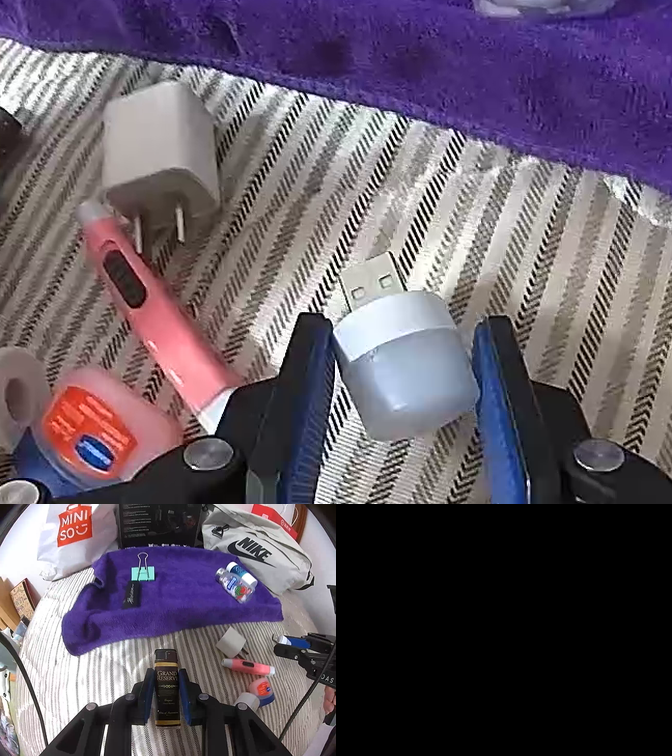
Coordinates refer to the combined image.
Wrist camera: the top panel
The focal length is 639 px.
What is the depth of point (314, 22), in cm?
15.2
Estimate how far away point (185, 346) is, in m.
0.133
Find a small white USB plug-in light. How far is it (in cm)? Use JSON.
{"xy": [404, 364], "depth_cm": 11.1}
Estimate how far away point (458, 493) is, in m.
0.124
